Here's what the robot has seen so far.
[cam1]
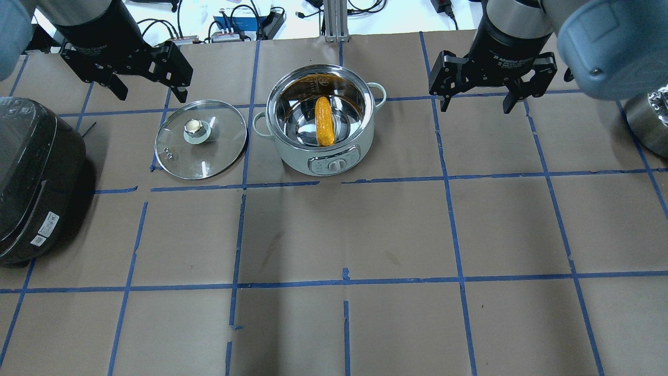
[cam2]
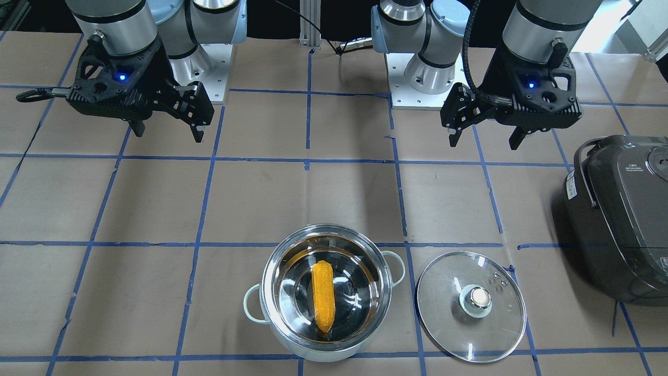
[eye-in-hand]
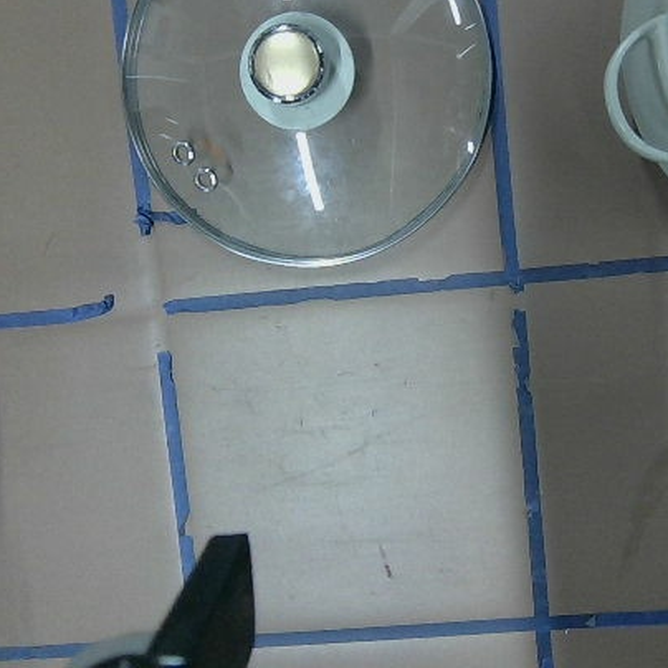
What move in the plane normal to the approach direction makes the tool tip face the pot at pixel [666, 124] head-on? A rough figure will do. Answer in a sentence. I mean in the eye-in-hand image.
Shift it 0.11 metres right and 0.11 metres up.

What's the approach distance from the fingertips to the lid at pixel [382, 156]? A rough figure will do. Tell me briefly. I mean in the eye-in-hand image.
Roughly 0.35 metres.

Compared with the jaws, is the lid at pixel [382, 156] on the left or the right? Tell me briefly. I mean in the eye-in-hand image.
Left, no doubt.

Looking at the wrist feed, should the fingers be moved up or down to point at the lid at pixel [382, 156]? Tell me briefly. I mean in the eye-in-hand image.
Up, in its own frame.

